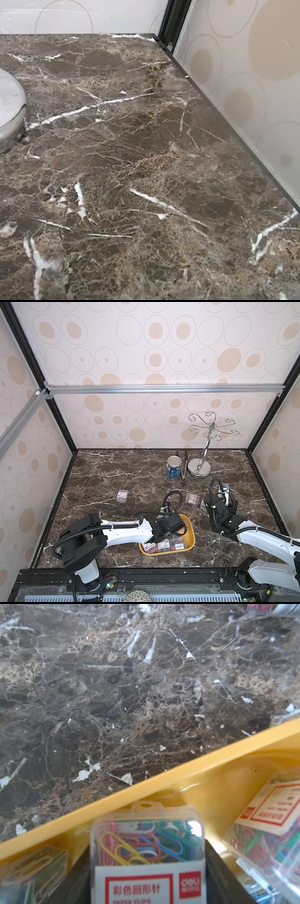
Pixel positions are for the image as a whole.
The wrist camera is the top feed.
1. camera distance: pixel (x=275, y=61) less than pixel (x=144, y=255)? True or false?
false
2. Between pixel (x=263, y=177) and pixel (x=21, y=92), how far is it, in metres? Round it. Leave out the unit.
0.30
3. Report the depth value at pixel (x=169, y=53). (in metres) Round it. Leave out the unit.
0.57
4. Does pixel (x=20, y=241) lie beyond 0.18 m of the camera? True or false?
true
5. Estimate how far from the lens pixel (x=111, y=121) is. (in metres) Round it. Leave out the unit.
0.37
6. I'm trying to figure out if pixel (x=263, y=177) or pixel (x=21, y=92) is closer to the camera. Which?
pixel (x=21, y=92)
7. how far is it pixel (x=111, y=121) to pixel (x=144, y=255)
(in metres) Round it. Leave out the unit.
0.17
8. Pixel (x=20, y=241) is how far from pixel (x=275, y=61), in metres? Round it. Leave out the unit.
0.40
